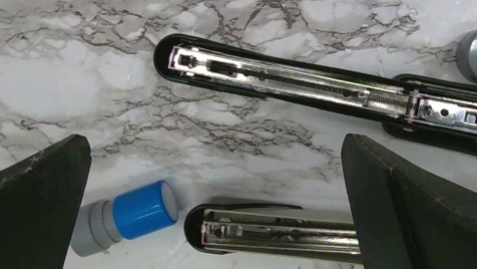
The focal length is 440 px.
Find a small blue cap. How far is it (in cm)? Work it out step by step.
Pixel: (144, 205)
Endpoints: (114, 220), (174, 199)
Size in pixels = √((174 − 114)² + (220 − 199)²) = 64 px
True size ≈ 3.6 cm
Distance = focal length × true size / size in pixels = 440 × 3.6 / 64 = 24.8 cm
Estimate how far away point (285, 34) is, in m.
0.262
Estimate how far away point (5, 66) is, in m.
0.283
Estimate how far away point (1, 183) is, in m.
0.097
